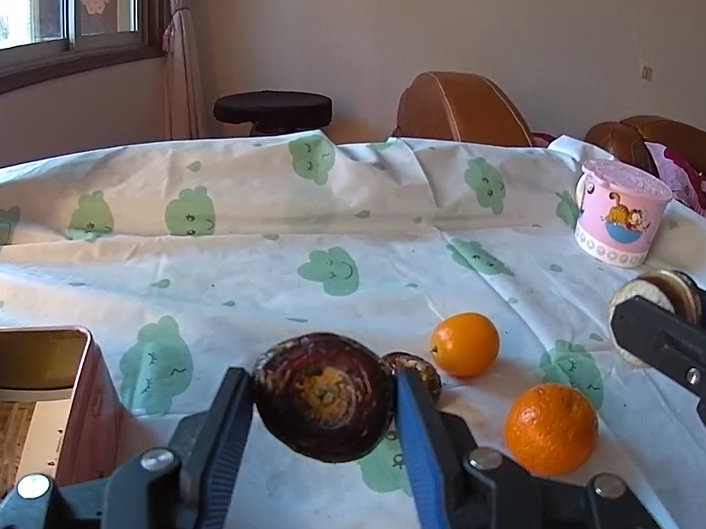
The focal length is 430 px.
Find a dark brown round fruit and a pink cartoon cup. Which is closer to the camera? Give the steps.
Dark brown round fruit: at (323, 404), depth ~ 11.0 cm
Pink cartoon cup: at (618, 213), depth ~ 32.4 cm
Compare the depths: 11.0 < 32.4
Answer: dark brown round fruit
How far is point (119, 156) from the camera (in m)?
0.360
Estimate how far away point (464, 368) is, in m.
0.214
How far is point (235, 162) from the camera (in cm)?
37.2
